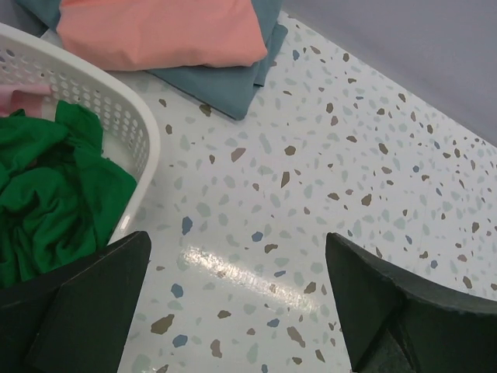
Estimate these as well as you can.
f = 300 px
Operator: If the robot was trying to centre the light pink t-shirt located at (125, 35), did its aim overshoot to the right?
Robot: yes
Operator: Which direction, left or right, would you tug the white perforated basket located at (29, 61) to get it farther from the middle of the image?
Robot: left
Operator: Cutting the print down the middle and keeping only the right piece, would you still have most of the light pink t-shirt located at (125, 35)?
Robot: no
